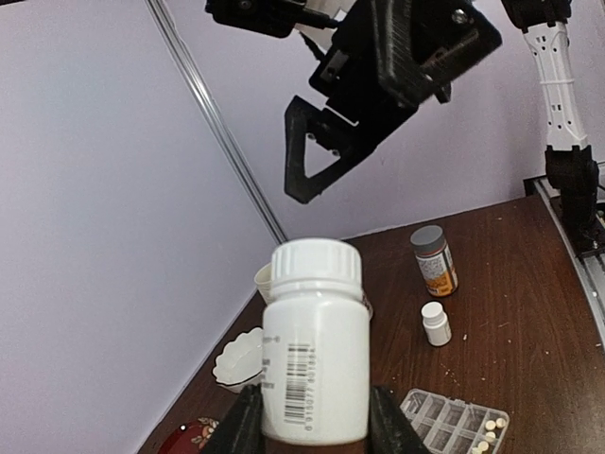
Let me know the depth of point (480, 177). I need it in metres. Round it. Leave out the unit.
0.67

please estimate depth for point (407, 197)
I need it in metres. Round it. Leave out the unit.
0.78

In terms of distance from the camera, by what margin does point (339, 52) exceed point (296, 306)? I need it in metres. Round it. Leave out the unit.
0.09

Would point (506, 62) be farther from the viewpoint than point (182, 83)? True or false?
False

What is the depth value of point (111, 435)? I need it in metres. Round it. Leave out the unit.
0.44

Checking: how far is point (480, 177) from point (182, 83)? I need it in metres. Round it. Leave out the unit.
0.83

